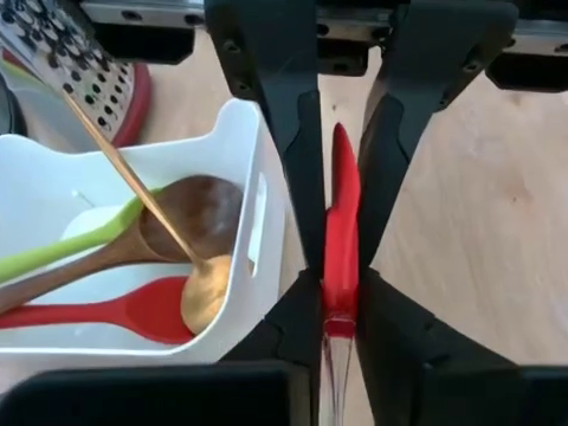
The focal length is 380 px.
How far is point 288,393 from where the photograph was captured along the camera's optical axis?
0.035 m

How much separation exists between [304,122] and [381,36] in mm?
37

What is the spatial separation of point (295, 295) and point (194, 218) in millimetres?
163

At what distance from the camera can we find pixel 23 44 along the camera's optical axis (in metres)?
0.255

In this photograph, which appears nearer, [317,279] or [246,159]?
[317,279]

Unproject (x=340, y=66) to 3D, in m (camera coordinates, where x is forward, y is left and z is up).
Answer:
(0.135, -0.020, 0.052)

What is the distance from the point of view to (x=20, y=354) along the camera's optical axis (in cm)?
15.8

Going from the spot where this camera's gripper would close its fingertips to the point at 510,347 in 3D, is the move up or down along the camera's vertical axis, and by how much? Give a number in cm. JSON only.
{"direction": "down", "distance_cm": 4.4}

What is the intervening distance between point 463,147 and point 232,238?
162 mm

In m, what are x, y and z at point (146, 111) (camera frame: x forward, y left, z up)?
(0.367, 0.130, 0.096)

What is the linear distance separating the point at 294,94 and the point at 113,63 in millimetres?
275

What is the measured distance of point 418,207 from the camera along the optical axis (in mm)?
233

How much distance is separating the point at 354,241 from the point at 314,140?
30 millimetres

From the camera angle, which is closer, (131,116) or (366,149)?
(366,149)

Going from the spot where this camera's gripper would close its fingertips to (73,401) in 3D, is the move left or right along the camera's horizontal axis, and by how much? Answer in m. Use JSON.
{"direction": "left", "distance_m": 0.035}

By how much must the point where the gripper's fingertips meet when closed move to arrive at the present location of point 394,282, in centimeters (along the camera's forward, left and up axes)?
(10.3, -4.8, -1.9)

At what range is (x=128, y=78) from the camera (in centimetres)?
33.6

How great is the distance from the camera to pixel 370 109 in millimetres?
111

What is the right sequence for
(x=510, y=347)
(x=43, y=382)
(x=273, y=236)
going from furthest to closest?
(x=273, y=236)
(x=510, y=347)
(x=43, y=382)

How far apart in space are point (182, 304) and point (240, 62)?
0.145 m

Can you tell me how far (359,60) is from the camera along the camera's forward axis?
129 millimetres

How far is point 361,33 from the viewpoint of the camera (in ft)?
0.374

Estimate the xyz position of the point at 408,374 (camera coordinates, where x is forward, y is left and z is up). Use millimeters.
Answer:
(62, -21, -27)

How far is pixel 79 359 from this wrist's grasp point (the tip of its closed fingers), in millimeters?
114

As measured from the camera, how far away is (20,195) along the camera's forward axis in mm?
263

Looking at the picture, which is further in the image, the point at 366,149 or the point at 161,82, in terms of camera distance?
the point at 161,82

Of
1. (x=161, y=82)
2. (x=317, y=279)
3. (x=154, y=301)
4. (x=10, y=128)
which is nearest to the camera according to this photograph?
(x=317, y=279)
